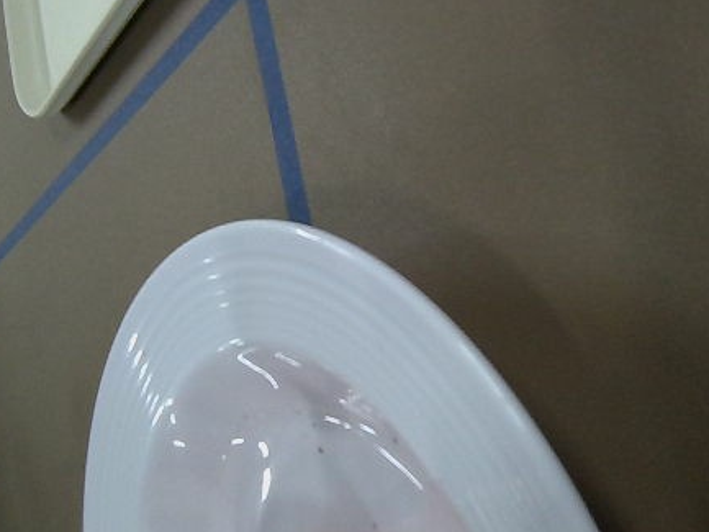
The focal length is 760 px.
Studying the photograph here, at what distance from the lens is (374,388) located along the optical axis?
152mm

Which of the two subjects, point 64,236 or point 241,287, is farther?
point 64,236

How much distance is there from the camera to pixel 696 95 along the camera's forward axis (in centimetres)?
13.5

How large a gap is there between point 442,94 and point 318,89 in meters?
0.05

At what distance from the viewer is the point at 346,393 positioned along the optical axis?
0.18 meters

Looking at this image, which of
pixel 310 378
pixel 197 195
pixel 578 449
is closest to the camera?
pixel 578 449

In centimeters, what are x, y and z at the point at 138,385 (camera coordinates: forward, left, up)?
(23.9, 6.7, -3.7)

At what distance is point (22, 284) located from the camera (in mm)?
435

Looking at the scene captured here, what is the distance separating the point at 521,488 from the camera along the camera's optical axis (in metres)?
0.12

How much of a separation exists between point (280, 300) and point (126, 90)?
0.594 ft

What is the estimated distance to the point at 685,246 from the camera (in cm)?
13.7

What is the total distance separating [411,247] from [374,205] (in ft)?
0.06

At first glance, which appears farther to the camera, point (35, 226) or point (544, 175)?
point (35, 226)

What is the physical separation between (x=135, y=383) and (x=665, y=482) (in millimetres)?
161

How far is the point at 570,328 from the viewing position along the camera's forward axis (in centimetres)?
15.7

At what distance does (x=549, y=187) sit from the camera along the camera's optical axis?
0.524 feet

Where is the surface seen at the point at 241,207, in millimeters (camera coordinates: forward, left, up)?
(254, 38, 20)

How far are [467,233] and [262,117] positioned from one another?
0.09 m

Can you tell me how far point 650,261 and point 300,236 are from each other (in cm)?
7.2

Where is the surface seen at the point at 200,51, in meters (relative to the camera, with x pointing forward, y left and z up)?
(0.270, 0.055, 0.076)

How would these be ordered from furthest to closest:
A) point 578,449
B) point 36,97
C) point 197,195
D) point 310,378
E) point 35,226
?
point 35,226 → point 36,97 → point 197,195 → point 310,378 → point 578,449

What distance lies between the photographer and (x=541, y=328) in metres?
0.16

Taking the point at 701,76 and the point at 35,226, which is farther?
the point at 35,226
